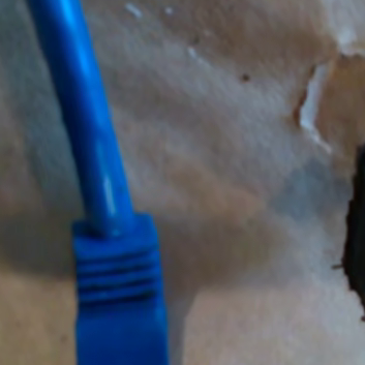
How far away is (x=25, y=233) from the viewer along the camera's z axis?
0.104 meters

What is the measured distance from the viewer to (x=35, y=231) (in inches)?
4.09

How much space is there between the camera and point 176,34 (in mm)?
95

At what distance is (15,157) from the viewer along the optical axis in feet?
0.328

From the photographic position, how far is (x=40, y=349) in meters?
0.110

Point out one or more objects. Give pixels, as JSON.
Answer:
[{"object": "cable", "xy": [77, 103]}]
